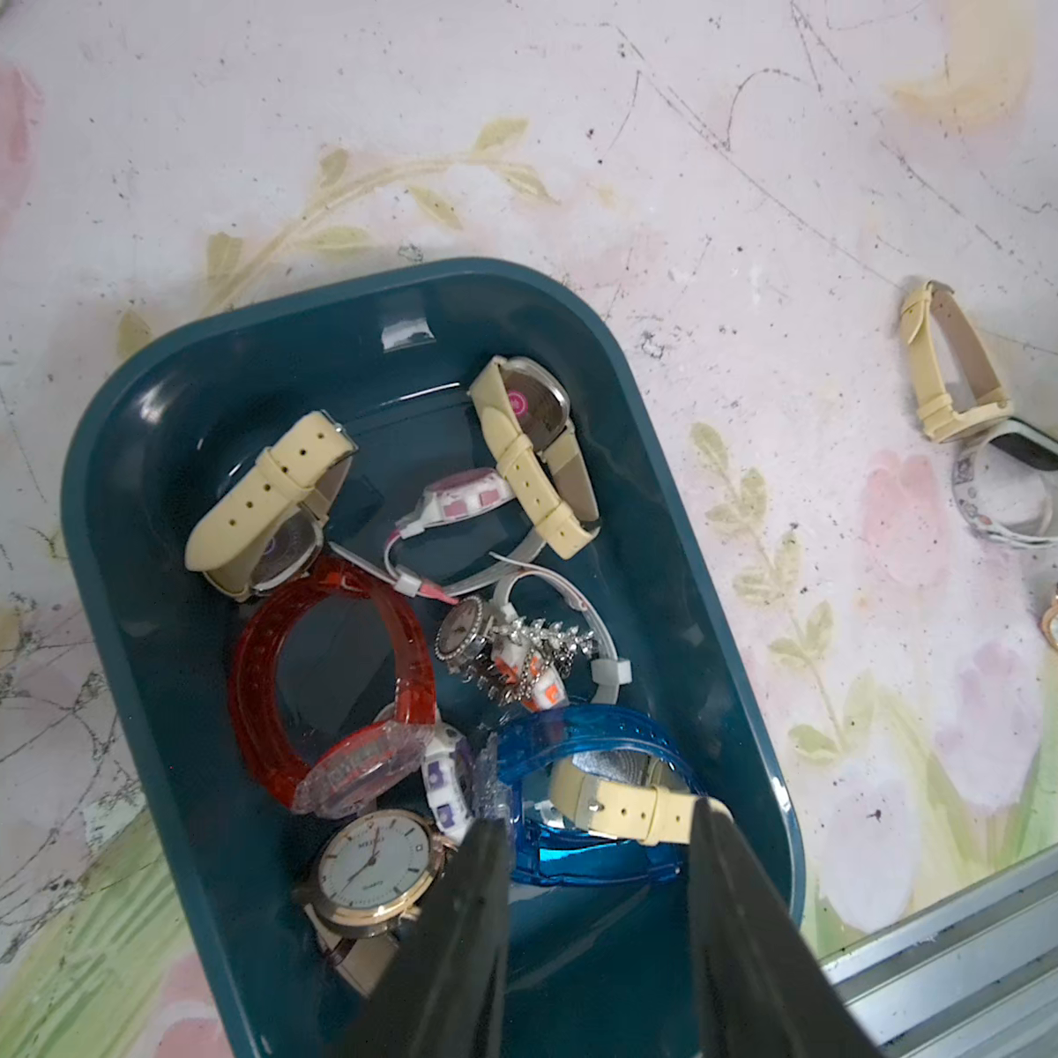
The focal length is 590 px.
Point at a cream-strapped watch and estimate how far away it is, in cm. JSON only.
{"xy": [933, 306], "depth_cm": 31.8}
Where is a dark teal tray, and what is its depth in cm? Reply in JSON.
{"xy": [221, 383], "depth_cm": 18.6}
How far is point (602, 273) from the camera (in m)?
0.274
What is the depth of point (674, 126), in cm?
29.5
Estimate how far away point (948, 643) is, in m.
0.298
